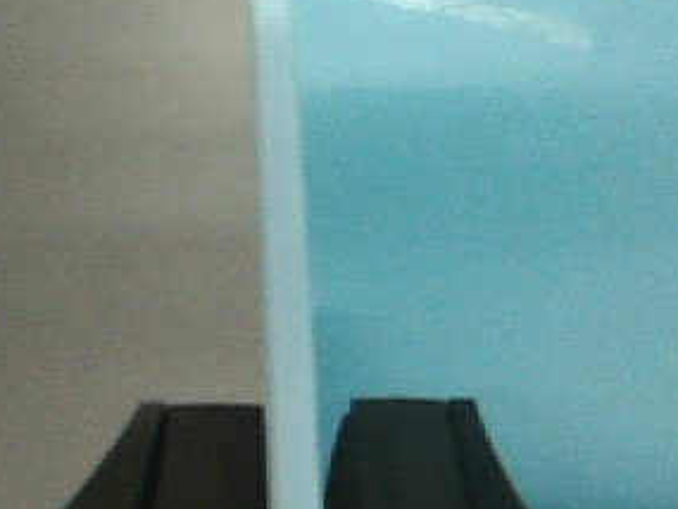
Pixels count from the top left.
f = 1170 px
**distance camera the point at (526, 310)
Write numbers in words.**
two hundred twenty-nine millimetres

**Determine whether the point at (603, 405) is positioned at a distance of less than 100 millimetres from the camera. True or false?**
false

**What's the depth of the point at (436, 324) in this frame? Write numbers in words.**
two hundred twenty-nine millimetres

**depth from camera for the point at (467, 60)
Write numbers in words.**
two hundred seventy-nine millimetres

